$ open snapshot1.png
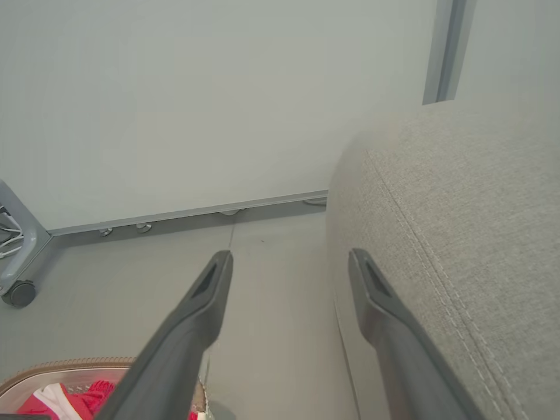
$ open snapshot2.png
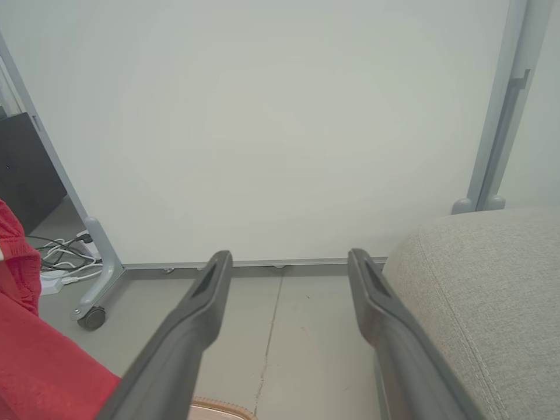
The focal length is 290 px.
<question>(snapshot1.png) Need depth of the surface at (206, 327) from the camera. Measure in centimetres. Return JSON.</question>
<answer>{"estimate_cm": 8.1}</answer>
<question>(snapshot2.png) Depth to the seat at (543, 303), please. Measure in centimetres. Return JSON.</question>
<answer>{"estimate_cm": 23.7}</answer>
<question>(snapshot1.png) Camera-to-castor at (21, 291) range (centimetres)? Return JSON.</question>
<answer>{"estimate_cm": 63.1}</answer>
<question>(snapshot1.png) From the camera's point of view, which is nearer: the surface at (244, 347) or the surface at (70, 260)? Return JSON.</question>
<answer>{"estimate": "surface at (244, 347)"}</answer>
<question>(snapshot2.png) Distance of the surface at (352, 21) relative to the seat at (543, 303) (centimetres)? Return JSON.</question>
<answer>{"estimate_cm": 50.2}</answer>
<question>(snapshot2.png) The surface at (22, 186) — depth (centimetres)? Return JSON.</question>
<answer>{"estimate_cm": 128.8}</answer>
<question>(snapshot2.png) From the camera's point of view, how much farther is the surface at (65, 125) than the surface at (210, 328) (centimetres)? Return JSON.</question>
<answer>{"estimate_cm": 55.4}</answer>
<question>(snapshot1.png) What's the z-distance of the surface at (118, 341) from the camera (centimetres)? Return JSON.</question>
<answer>{"estimate_cm": 52.8}</answer>
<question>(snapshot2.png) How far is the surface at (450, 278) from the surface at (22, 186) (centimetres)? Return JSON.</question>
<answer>{"estimate_cm": 167.5}</answer>
